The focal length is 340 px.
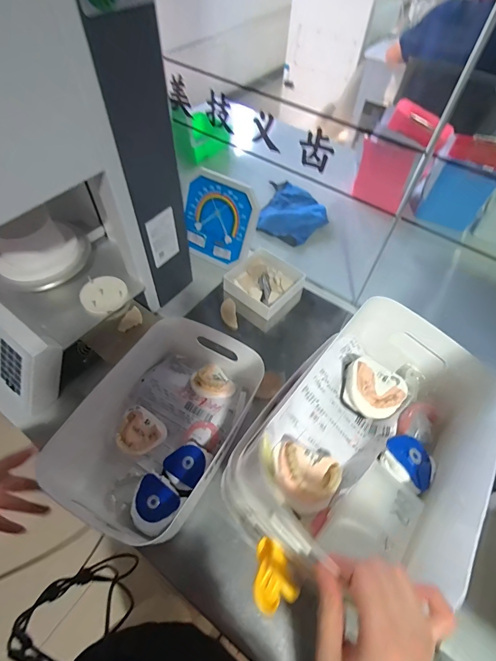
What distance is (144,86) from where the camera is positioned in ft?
1.420

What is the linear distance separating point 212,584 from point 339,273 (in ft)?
2.126

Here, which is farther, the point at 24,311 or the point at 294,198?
the point at 294,198

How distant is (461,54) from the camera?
1442mm

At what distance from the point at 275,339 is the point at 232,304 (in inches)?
4.76

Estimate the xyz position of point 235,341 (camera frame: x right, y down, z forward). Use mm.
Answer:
(-22, 19, 580)

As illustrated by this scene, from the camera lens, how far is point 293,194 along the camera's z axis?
3.118ft

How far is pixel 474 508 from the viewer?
307mm

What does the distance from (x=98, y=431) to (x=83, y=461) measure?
5.2 centimetres

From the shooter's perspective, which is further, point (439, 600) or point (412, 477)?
point (412, 477)

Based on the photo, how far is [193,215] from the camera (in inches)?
31.24

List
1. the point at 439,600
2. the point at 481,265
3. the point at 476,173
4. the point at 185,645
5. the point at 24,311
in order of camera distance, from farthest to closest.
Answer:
1. the point at 481,265
2. the point at 476,173
3. the point at 24,311
4. the point at 185,645
5. the point at 439,600

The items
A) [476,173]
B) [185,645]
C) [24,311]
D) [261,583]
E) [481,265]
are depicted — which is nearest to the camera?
[261,583]

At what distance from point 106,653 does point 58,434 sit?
261 millimetres

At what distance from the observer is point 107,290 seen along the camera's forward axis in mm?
609

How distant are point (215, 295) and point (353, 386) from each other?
0.415 meters

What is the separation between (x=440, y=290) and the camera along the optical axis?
78.1 cm

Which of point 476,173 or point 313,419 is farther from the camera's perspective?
point 476,173

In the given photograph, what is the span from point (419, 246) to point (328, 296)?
0.977ft

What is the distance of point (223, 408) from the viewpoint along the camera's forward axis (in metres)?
0.558

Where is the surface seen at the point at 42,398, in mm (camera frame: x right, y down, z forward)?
(-344, 114, 568)

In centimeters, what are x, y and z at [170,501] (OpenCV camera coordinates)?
(-11.1, 24.7, 48.8)

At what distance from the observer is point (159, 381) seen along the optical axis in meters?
0.594
